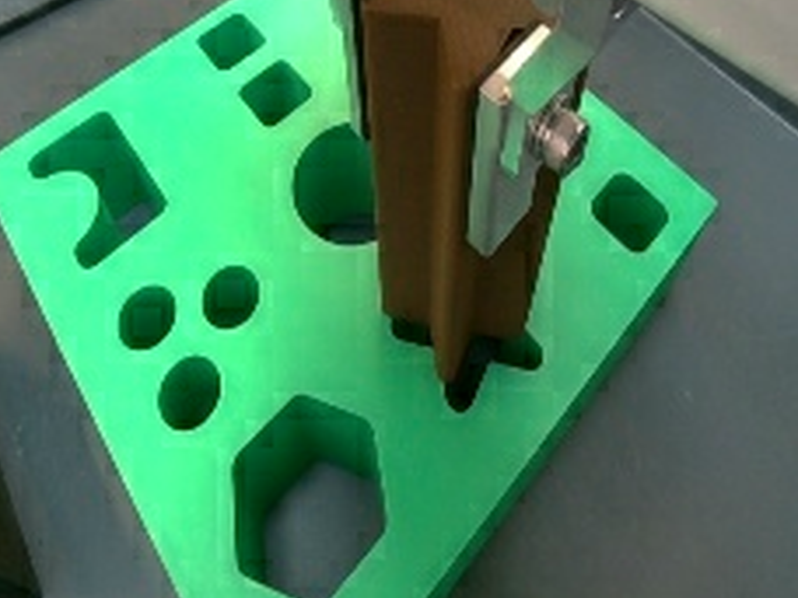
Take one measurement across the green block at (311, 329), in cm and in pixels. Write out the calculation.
Actual size ≈ 24.1 cm
Edges: (37, 128), (522, 484)
Size in the image = √((522 - 37)² + (484 - 128)²) = 602 px
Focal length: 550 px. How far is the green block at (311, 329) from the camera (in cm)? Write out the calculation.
Distance = focal length × actual size / size in the image = 550 × 24.1 / 602 = 22.0 cm
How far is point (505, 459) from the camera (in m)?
0.18
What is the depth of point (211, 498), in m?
0.18
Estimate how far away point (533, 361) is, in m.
0.21
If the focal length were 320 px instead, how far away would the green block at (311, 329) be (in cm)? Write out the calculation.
Distance = focal length × actual size / size in the image = 320 × 24.1 / 602 = 12.8 cm
